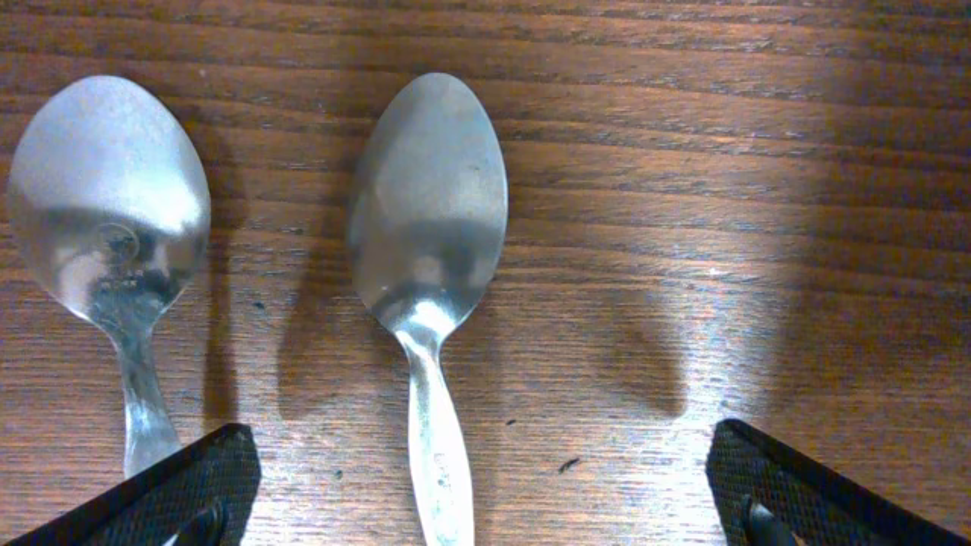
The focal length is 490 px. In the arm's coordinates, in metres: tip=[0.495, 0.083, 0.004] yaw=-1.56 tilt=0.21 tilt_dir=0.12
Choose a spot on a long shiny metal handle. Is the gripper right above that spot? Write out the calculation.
Long shiny metal handle: pixel (436, 446)
Where the gripper would land: (483, 422)
Gap right in the picture ~ -0.009 m
Gap up in the picture ~ 0.000 m
Picture right, in the arm's axes = (cos(yaw), sin(yaw)) = (cos(-1.56), sin(-1.56)) = (0.011, -1.000)
Picture up, in the arm's axes = (-sin(yaw), cos(yaw)) = (1.000, 0.011)
Move = gap right * picture right + gap up * picture up = -0.009 * (0.011, -1.000) + 0.000 * (1.000, 0.011) = (0.000, 0.009) m
New position = tip + move = (0.495, 0.083) + (0.000, 0.009) = (0.495, 0.092) m
Length of the move = sqrt(0.000**2 + 0.009**2) = 0.009 m
Lined up (within 0.02 m)? 0.009 < 0.02, so yes
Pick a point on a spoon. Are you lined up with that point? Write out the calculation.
Spoon: pixel (106, 188)
Where the gripper would land: (483, 422)
Gap right in the picture ~ -0.062 m
Gap up in the picture ~ 0.049 m
Picture right, in the arm's axes = (cos(yaw), sin(yaw)) = (cos(-1.56), sin(-1.56)) = (0.011, -1.000)
Picture up, in the arm's axes = (-sin(yaw), cos(yaw)) = (1.000, 0.011)
Move = gap right * picture right + gap up * picture up = -0.062 * (0.011, -1.000) + 0.049 * (1.000, 0.011) = (0.048, 0.063) m
New position = tip + move = (0.495, 0.083) + (0.048, 0.063) = (0.543, 0.146) m
Length of the move = sqrt(0.048**2 + 0.063**2) = 0.079 m
Lined up (within 0.02 m)? 0.079 >= 0.02, so no
